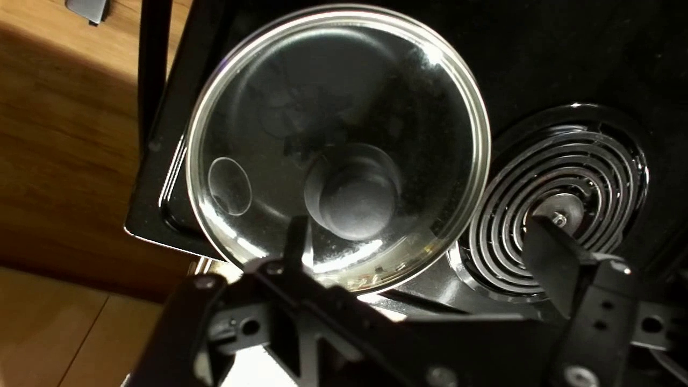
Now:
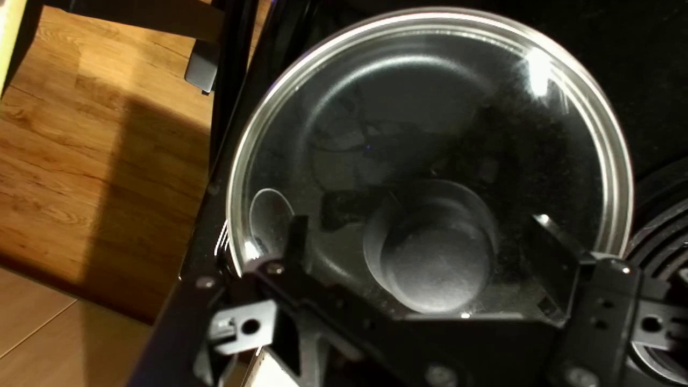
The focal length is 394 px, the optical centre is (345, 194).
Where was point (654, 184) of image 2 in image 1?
[514, 134]
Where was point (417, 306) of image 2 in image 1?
[347, 236]
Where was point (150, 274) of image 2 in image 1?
[48, 226]
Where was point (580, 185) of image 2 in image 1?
[459, 143]
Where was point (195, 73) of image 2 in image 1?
[78, 1]
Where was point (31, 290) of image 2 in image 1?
out of view
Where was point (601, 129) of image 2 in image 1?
[473, 105]
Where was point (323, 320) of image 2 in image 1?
on the gripper
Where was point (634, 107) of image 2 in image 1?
[502, 75]
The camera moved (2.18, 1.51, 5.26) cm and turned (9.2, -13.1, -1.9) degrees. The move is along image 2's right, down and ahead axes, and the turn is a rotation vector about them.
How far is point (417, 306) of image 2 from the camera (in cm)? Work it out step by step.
Same point in image 1: (347, 236)
Lens distortion: small
With the camera's turn undone = (347, 236) rotated by (-9.2, 13.1, 1.9) degrees = (438, 306)
Shift in x = 438 - 417 = 21 px
Pixels from centre = 438 - 345 = 93 px
Depth = (focal length * move right - pixels from centre * move ahead) / shift = (394 * 2.18 - 93 * 5.26) / 21 = (858.92 - 489.18) / 21 = 369.74 / 21 = 17.6 cm
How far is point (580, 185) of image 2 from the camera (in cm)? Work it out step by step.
Same point in image 1: (459, 143)
Lens distortion: small
With the camera's turn undone = (459, 143) rotated by (-9.2, 13.1, 1.9) degrees = (565, 211)
Shift in y = 211 - 185 = 26 px
Pixels from centre = 211 - 194 = 17 px
Depth = (focal length * move down - pixels from centre * move ahead) / shift = (394 * 1.51 - 17 * 5.26) / 26 = (594.94 - 89.42) / 26 = 505.52 / 26 = 19.4 cm
